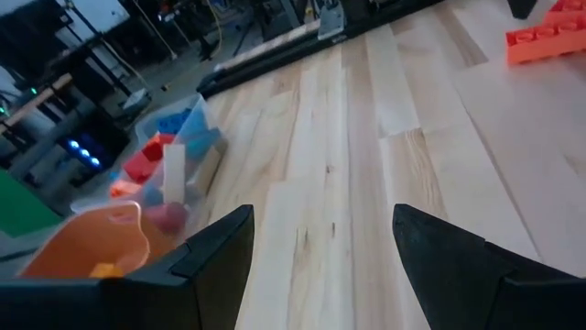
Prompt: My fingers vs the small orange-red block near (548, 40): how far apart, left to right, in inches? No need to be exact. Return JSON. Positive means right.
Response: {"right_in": 9}

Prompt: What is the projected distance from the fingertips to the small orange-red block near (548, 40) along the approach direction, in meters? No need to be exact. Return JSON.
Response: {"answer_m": 0.21}

